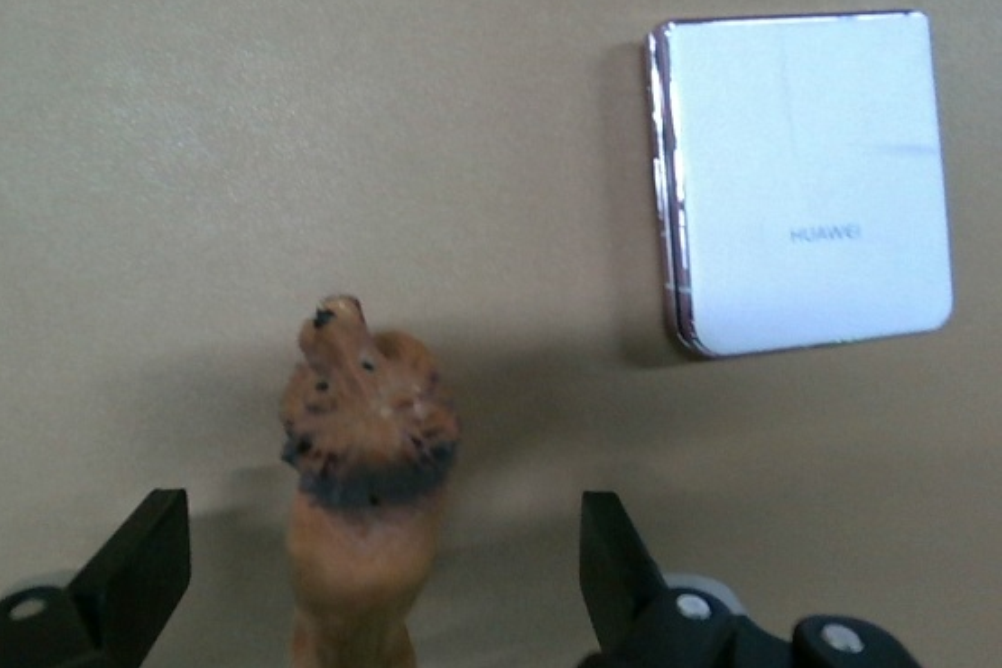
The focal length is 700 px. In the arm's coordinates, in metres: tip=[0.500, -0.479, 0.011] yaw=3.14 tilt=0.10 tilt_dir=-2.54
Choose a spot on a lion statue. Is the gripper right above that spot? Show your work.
Lion statue: pixel (367, 484)
Spot straight below the gripper: (386, 510)
Error right in the image ≈ -0.003 m
Error up in the image ≈ 0.025 m
Image right, in the arm's axes = (cos(yaw), sin(yaw)) = (cos(3.14), sin(3.14)) = (-1.000, 0.002)
Image up, in the arm's axes = (-sin(yaw), cos(yaw)) = (-0.002, -1.000)
Move = error right * image right + error up * image up = -0.003 * (-1.000, 0.002) + 0.025 * (-0.002, -1.000) = (0.003, -0.025) m
Target = tip + move = (0.500, -0.479) + (0.003, -0.025) = (0.503, -0.504) m
Length of the move = sqrt(0.003^2 + (-0.025)^2) = 0.025 m
Lined up (within 0.02 m)? 0.025 >= 0.02, so no
